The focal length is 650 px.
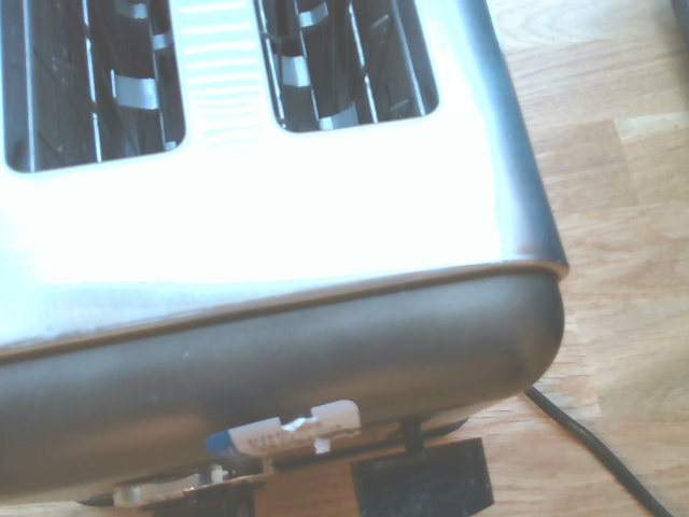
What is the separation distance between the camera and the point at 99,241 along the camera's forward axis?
5.08 inches

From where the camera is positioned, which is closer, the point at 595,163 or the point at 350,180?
the point at 350,180

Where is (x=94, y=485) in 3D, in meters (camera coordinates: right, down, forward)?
(-0.054, 0.050, 0.141)

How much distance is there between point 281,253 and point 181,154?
3.0 cm

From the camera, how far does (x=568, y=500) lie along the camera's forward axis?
11.48 inches

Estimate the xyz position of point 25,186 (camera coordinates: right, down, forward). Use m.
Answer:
(-0.064, -0.013, 0.132)

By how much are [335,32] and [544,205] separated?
0.119 meters

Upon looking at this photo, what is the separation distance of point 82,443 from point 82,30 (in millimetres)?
139

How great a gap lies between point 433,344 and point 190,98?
0.074 metres

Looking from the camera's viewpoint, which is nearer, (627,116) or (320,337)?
(320,337)

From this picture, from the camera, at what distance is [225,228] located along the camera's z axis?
13.2cm

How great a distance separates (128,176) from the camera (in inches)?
5.29

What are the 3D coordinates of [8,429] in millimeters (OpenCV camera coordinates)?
(-64, 33, 124)

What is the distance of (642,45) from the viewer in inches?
14.35

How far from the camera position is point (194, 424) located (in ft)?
0.423

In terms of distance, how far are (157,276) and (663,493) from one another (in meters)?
0.266

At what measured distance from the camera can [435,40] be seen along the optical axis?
0.154 meters

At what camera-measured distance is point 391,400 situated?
13.5cm

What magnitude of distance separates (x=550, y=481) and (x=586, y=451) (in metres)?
0.022

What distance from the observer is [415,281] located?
0.132 meters

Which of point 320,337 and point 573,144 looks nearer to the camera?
point 320,337
